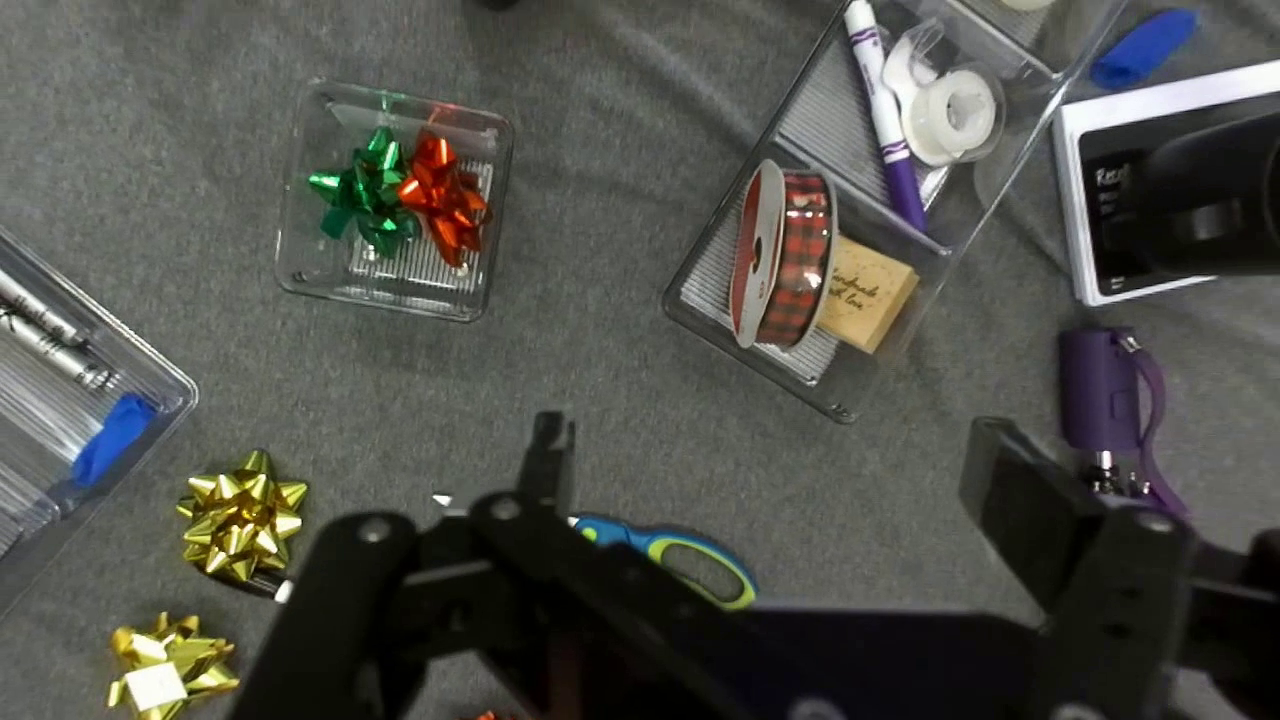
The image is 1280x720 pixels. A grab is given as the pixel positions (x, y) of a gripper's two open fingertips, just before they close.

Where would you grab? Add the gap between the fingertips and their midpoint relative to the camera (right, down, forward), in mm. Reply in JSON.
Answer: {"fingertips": [[1062, 413], [1145, 398]], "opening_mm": 56, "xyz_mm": [292, 26, 462]}

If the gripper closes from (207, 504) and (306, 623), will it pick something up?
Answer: No

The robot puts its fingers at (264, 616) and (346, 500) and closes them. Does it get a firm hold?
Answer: No

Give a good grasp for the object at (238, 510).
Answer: [[196, 465], [297, 585]]

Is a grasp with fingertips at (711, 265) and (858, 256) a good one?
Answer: Yes

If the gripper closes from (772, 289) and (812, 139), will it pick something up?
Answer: No

